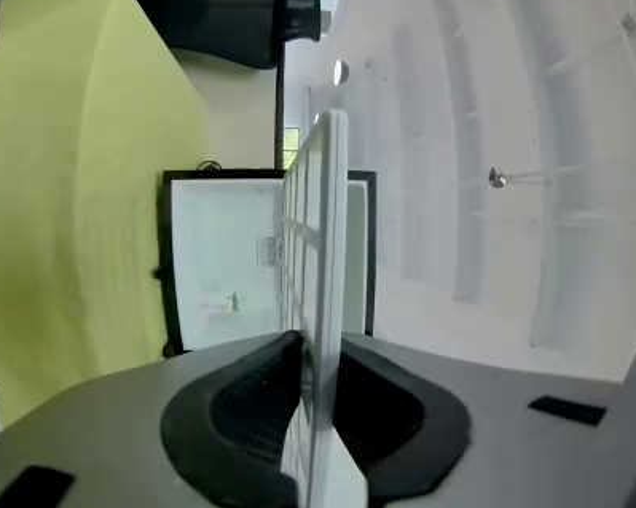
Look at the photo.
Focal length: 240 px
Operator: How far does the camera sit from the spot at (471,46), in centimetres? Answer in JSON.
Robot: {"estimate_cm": 213.5}
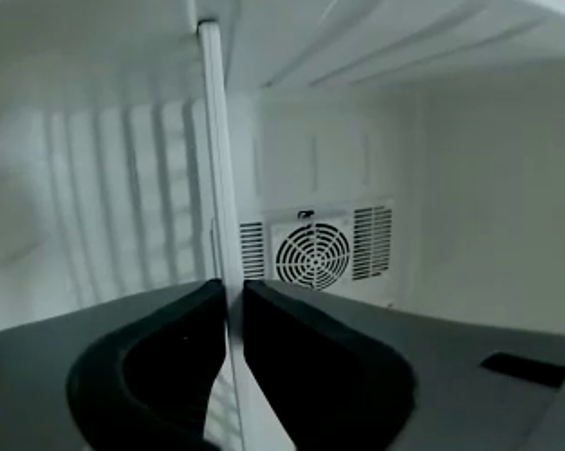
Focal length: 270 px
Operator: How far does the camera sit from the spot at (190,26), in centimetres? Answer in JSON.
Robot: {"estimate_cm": 7.6}
